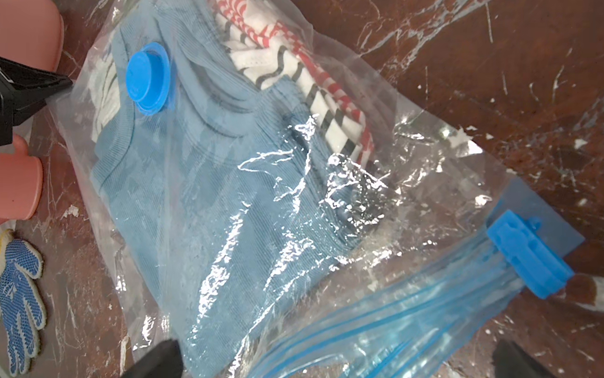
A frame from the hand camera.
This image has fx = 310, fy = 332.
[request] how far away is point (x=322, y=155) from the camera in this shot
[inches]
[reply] 7.0 inches.
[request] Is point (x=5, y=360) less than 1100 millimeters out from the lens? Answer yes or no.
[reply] Yes.
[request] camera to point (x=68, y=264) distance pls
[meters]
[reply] 0.443 meters.
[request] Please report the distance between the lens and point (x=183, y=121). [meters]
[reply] 0.231 meters.
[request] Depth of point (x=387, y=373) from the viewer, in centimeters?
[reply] 17.5 centimeters.
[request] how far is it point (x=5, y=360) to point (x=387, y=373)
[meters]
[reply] 0.639 meters.
